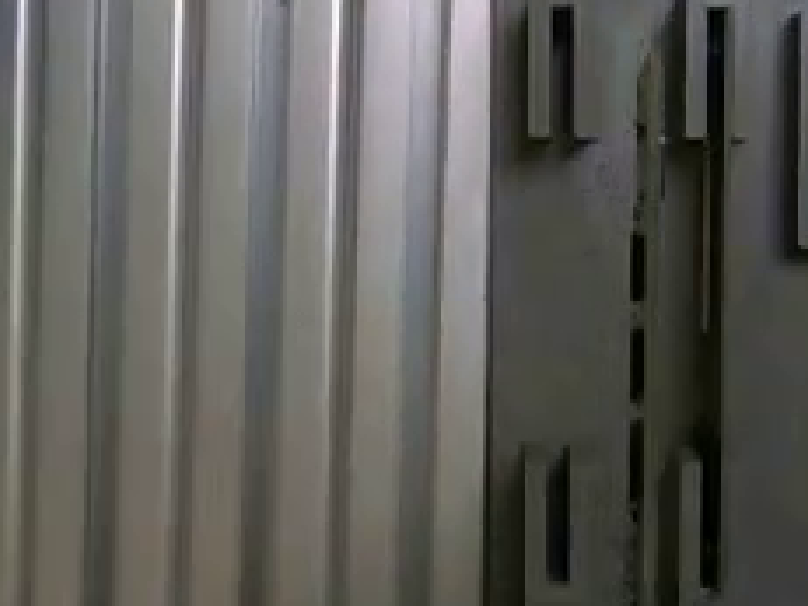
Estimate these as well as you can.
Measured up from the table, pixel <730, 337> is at 1.7 centimetres.
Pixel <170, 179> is 0.0 centimetres above the table.
